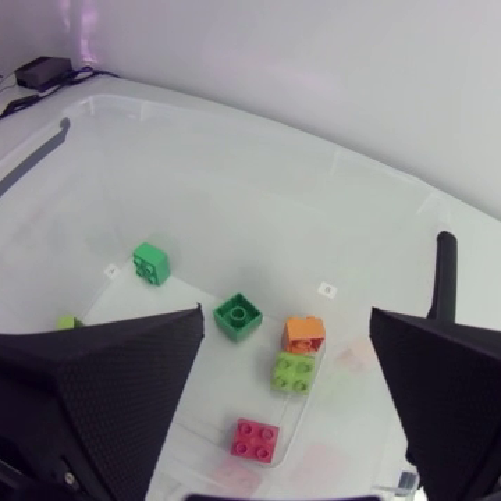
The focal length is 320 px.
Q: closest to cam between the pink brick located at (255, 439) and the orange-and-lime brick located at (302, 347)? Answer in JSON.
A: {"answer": "pink brick"}
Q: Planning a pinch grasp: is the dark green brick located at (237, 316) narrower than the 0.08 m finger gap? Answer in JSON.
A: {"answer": true}
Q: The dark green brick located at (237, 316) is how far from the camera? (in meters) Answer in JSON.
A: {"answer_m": 0.276}
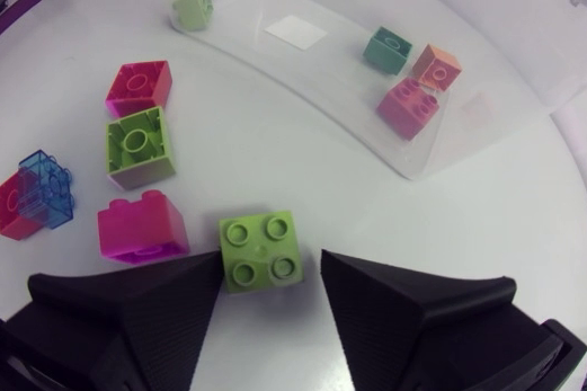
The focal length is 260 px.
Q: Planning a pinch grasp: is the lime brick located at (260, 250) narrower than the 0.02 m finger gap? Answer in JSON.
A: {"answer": false}
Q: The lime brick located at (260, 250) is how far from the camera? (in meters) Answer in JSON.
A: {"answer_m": 0.101}
